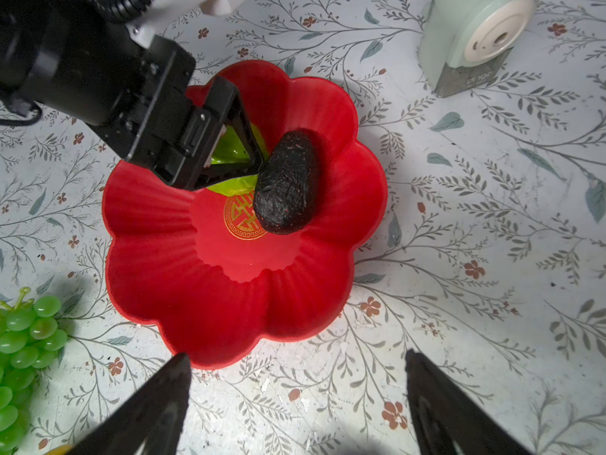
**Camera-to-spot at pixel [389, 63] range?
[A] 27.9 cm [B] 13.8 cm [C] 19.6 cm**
[A] 27.9 cm

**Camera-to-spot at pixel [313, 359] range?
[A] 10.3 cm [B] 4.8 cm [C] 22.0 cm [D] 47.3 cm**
[C] 22.0 cm

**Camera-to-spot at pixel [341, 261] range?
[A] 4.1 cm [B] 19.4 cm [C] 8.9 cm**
[B] 19.4 cm

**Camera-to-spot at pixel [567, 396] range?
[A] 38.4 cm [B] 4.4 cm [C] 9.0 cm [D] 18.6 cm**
[D] 18.6 cm

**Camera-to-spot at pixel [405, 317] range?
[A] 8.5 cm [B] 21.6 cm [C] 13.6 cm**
[B] 21.6 cm

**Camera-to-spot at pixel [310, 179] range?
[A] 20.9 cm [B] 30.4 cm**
[A] 20.9 cm

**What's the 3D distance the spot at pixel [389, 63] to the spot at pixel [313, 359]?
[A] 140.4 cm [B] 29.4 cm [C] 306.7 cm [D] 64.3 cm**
[B] 29.4 cm

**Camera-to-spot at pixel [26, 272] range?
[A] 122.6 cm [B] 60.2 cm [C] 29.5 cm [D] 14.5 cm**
[C] 29.5 cm

